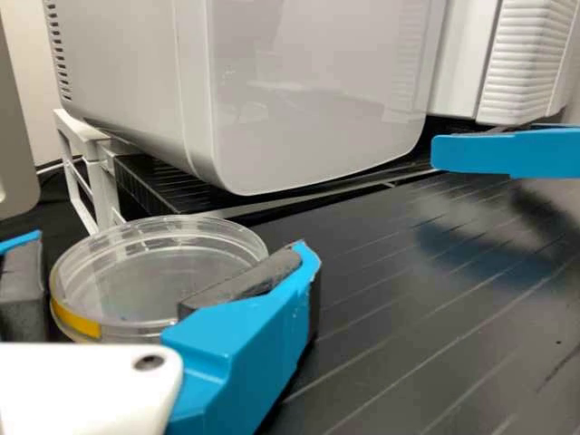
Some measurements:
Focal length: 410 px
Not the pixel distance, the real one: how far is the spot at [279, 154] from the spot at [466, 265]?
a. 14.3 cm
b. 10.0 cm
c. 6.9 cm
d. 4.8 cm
a
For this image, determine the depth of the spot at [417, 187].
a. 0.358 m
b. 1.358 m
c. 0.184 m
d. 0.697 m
a
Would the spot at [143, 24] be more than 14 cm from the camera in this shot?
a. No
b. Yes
b
